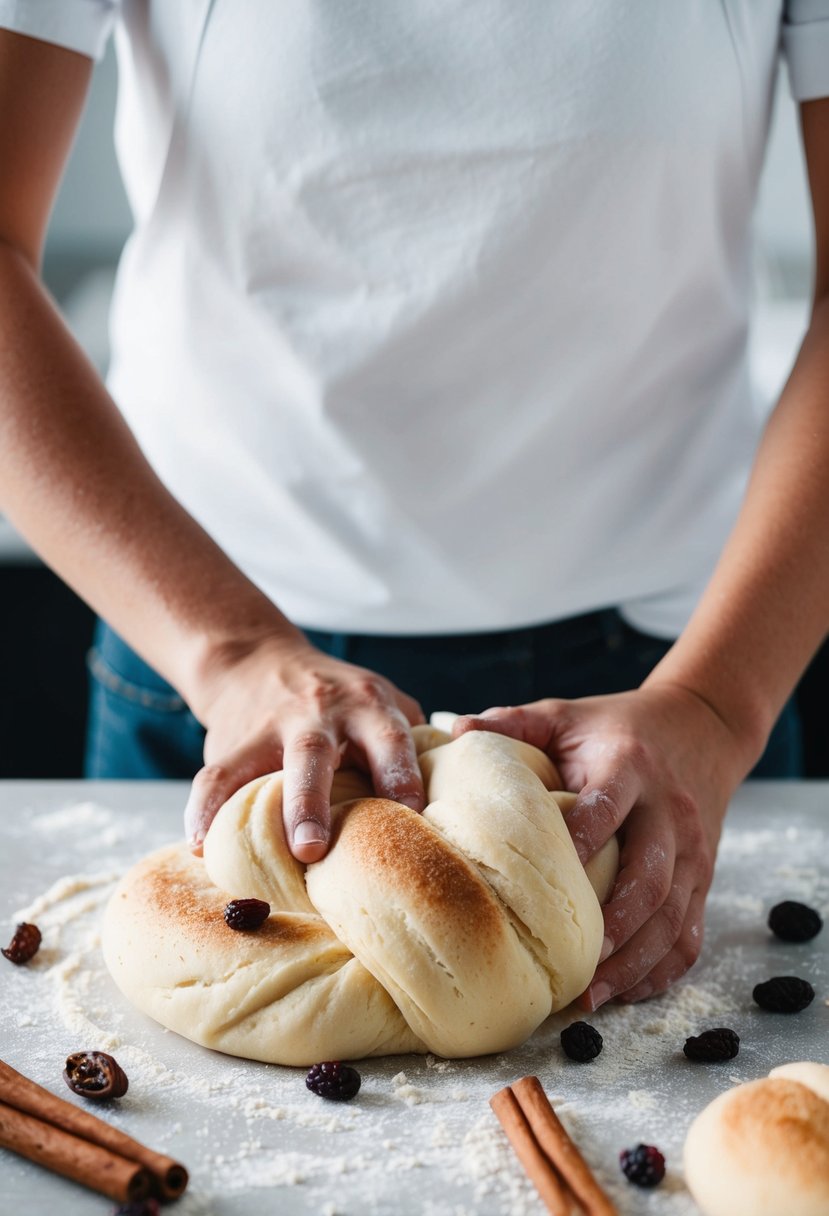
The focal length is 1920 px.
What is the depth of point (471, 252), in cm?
104.4
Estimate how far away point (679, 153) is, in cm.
103.9
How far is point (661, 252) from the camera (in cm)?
107.4
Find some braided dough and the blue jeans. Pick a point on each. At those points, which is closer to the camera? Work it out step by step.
Braided dough: pixel (373, 917), depth ≈ 83.7 cm
Blue jeans: pixel (416, 668), depth ≈ 115.0 cm
Compare the depths: 83.7 < 115.0
Closer: braided dough
